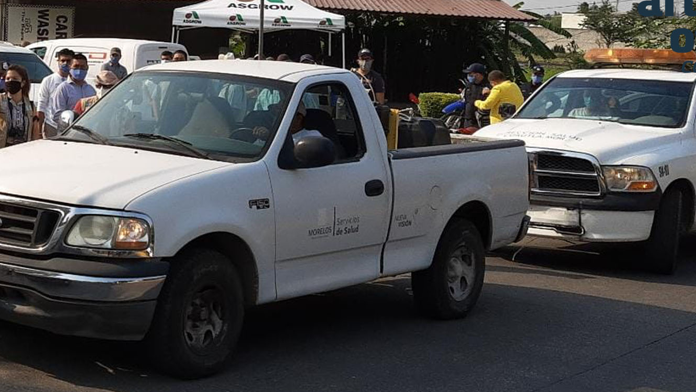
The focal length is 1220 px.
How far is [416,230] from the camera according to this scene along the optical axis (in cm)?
850

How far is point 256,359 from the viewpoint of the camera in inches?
297

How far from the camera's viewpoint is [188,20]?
2487 cm

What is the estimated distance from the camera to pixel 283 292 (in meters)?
7.43

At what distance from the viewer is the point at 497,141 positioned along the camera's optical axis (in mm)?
9599

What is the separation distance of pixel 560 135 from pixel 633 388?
471 centimetres

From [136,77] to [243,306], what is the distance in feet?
6.74

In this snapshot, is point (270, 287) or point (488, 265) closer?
point (270, 287)

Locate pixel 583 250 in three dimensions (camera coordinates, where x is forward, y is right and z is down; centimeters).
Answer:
(1331, 255, 60)

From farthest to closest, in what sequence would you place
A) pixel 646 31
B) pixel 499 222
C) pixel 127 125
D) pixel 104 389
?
1. pixel 646 31
2. pixel 499 222
3. pixel 127 125
4. pixel 104 389

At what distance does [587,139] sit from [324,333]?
14.2 feet

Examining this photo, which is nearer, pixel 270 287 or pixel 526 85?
pixel 270 287

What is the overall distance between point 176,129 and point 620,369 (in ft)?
10.7

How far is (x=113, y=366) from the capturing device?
7025 mm

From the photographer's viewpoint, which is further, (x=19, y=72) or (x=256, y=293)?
(x=19, y=72)

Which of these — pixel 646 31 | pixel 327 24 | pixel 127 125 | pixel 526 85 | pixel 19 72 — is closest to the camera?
pixel 127 125

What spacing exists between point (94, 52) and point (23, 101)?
9.72 meters

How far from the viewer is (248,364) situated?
7417mm

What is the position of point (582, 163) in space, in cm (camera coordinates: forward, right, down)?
(1141, 217, -30)

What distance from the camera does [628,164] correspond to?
1130cm

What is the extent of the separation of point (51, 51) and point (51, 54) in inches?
2.8

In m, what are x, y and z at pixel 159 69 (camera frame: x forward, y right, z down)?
(8.20, -1.27, -0.85)

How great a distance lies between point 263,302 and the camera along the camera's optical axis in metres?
7.29
